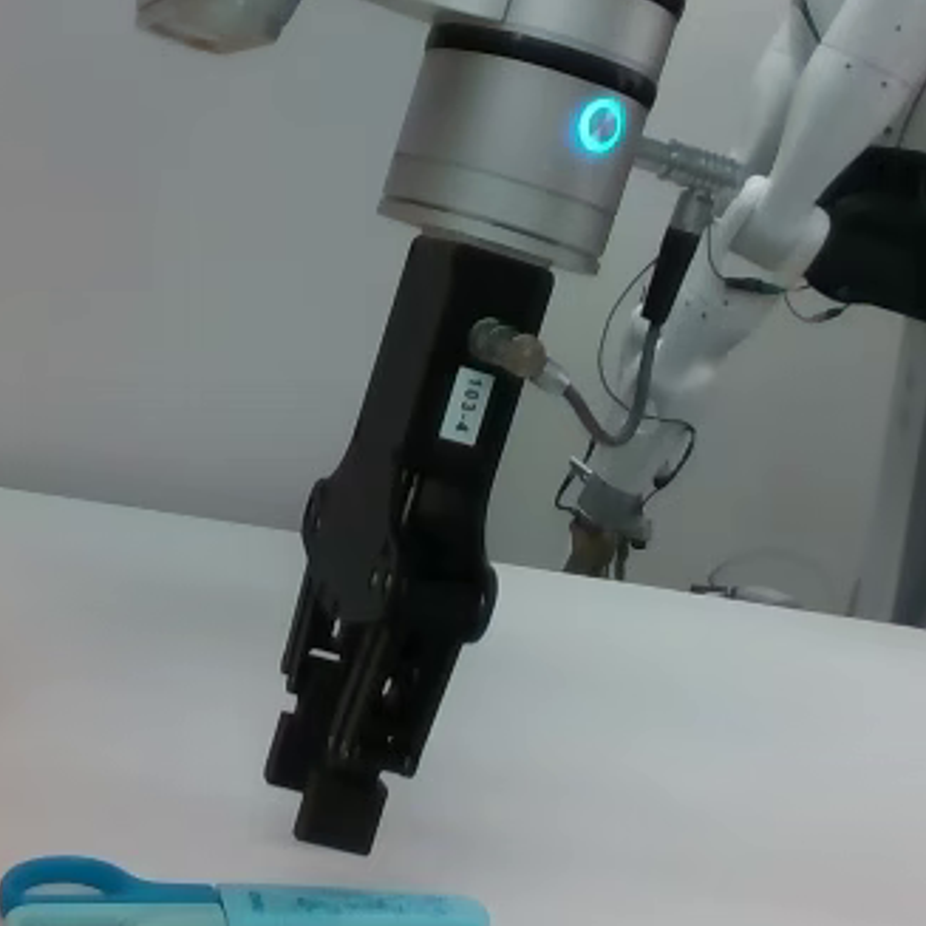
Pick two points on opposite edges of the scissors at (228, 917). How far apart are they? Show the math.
True span ≈ 12.3 cm
Opposite edges: (4, 917), (488, 917)
Span in the image = 488 - 4 = 484 px
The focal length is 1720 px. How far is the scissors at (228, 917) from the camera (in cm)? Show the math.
Distance = focal length * true span / span in the image = 1720 * 12.3 / 484 = 43.7 cm
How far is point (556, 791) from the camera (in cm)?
53.3
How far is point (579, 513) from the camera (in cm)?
203.8
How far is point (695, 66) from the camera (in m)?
2.347
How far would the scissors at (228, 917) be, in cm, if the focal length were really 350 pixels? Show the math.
Distance = focal length * true span / span in the image = 350 * 12.3 / 484 = 8.9 cm
